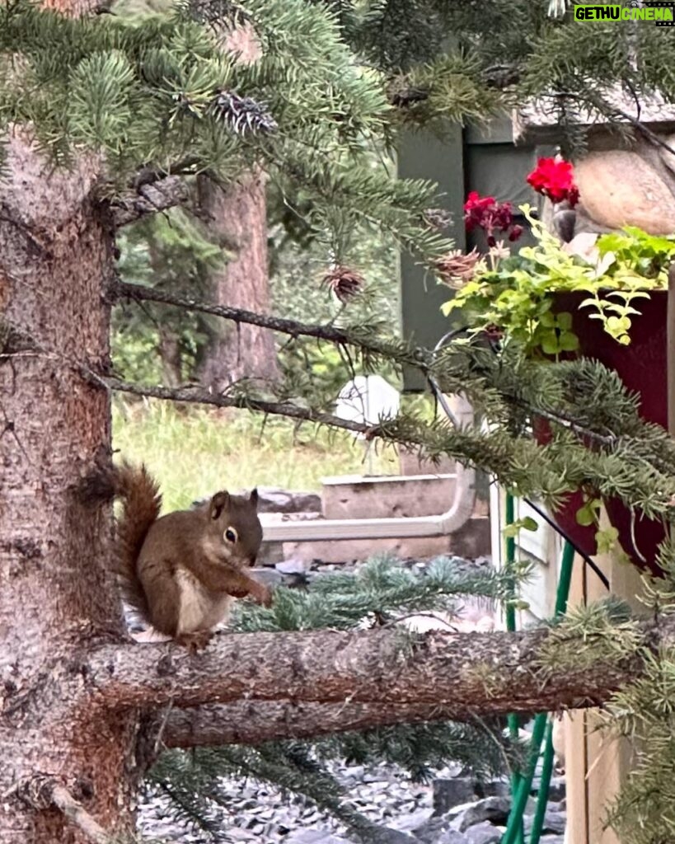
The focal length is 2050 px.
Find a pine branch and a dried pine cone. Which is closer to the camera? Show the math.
Pine branch: at (386, 671), depth ≈ 204.0 cm
Dried pine cone: at (243, 113), depth ≈ 182.6 cm
Depths: 182.6 < 204.0
Closer to the camera: dried pine cone
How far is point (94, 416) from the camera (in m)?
2.191
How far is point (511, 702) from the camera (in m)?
2.024
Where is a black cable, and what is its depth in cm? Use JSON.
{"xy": [528, 501], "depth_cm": 212.7}
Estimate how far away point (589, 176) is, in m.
2.985
